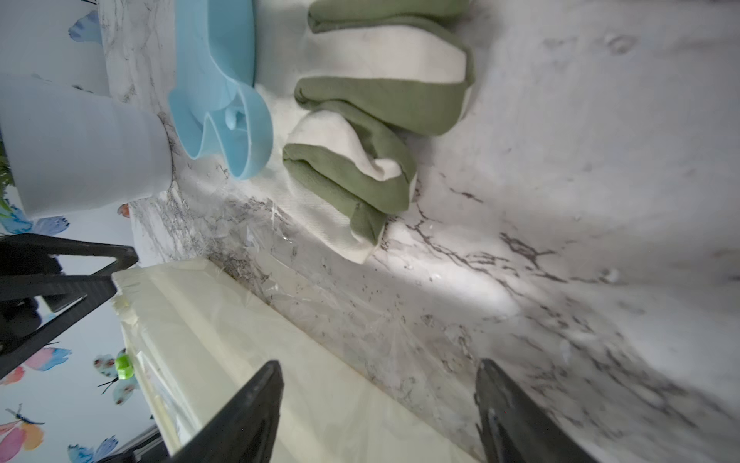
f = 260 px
Does the plastic wrap near (181, 325) appear on the left or right relative to the tool tip?
To grasp the plastic wrap near (181, 325), the jaws have to slide left.
What distance separates the plastic wrap near (181, 325) from the camera?
The camera's distance to the plastic wrap near (181, 325) comes out to 182 mm.
